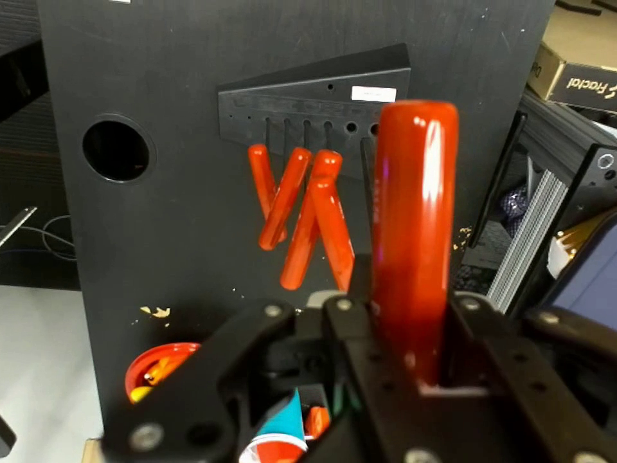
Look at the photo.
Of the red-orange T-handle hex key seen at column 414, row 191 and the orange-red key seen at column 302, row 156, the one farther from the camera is the orange-red key.
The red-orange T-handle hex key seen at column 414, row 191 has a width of 2.1cm.
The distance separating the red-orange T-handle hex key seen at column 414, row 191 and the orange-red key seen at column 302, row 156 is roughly 18.6cm.
